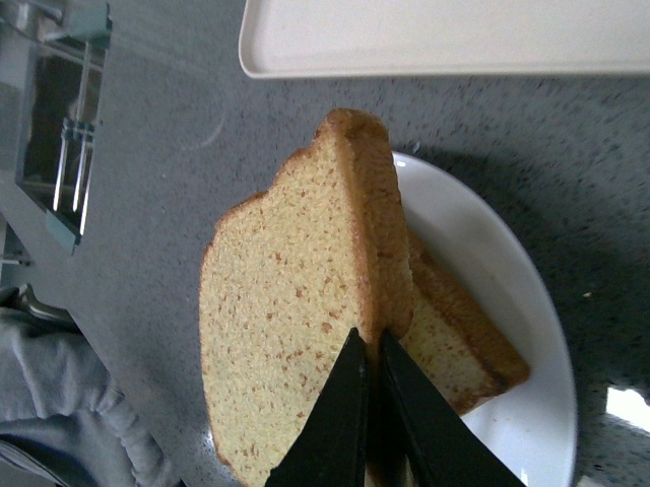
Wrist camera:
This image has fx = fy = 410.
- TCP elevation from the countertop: 10 cm.
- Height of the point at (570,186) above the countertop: 0 cm.
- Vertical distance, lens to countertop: 18 cm.
